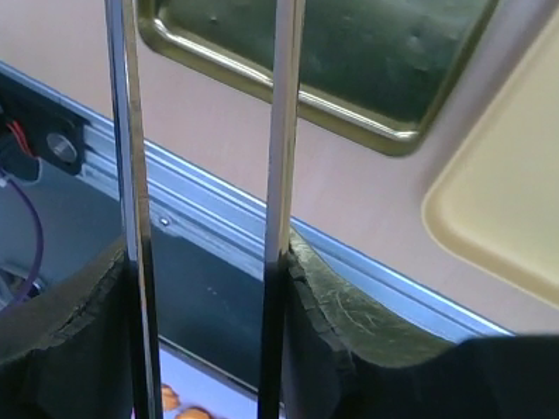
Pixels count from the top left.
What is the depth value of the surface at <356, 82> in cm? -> ~29.2 centimetres
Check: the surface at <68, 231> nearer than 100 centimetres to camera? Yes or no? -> yes
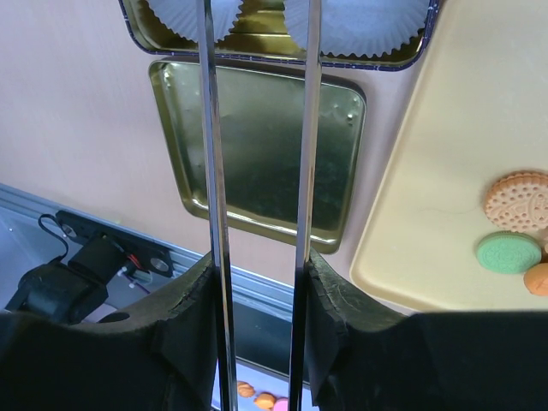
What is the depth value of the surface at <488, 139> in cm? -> ~22.1 centimetres
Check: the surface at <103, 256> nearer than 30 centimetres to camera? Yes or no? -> no
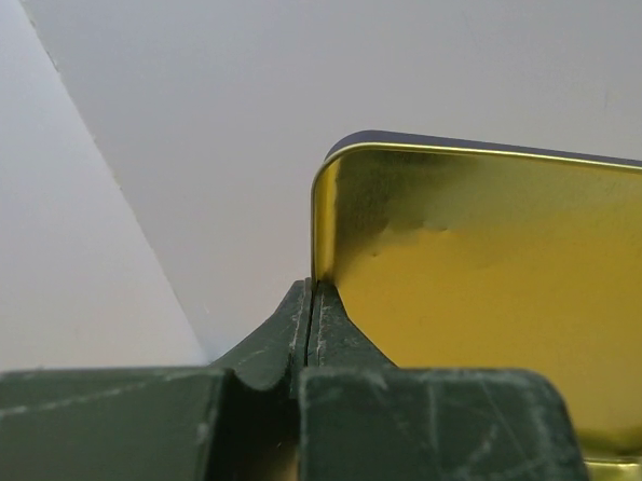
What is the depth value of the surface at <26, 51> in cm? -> ~49.5 centimetres
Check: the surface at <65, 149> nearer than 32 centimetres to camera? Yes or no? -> no
